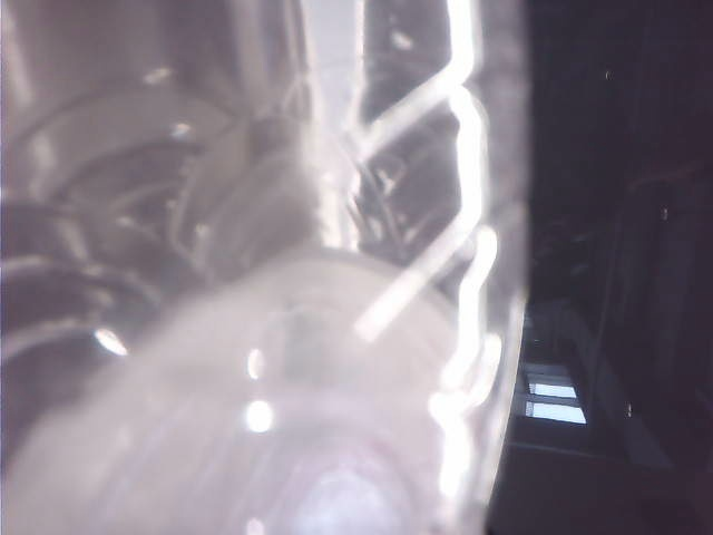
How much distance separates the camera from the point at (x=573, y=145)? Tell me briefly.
It's roughly 438 mm from the lens.
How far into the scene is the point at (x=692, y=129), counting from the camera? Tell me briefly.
Close to 412 mm.
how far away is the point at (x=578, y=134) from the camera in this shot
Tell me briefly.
It's 435 mm away.
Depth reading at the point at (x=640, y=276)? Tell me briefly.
Approximately 460 mm.
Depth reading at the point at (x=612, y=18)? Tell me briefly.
About 407 mm from the camera.
